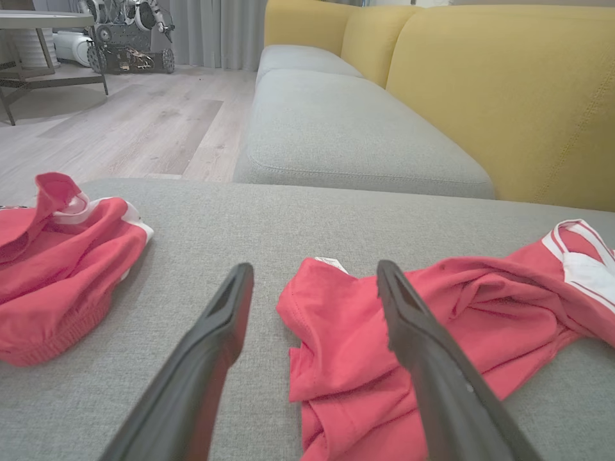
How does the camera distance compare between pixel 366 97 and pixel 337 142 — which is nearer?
pixel 337 142

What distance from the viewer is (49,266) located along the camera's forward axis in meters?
0.222

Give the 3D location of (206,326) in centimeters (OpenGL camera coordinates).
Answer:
(-2.6, -2.5, -7.9)

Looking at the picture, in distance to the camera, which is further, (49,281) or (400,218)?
(400,218)

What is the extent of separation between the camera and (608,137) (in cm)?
54.1

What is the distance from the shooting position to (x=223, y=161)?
4.602ft

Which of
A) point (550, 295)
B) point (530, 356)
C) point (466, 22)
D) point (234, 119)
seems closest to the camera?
point (530, 356)

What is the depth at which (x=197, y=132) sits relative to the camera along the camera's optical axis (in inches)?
65.83

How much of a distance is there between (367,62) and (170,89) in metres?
1.489

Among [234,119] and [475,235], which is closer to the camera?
[475,235]

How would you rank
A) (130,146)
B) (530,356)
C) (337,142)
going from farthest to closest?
(130,146) → (337,142) → (530,356)

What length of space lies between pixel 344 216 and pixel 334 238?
0.178 feet

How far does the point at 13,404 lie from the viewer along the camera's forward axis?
0.177 meters

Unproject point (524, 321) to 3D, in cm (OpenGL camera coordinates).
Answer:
(17.6, -7.4, -24.3)

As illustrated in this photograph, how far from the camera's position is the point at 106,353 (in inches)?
8.17

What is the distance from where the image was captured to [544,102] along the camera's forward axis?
23.96 inches

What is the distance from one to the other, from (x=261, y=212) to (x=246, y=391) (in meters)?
0.218

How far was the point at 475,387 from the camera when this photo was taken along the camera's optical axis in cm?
5.9

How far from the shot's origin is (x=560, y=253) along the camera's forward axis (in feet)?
1.035

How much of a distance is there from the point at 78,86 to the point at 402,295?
286.3cm

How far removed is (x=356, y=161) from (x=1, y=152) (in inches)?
59.08

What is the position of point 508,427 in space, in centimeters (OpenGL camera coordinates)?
(3.6, -3.5, -5.2)

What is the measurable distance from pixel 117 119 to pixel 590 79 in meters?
1.960
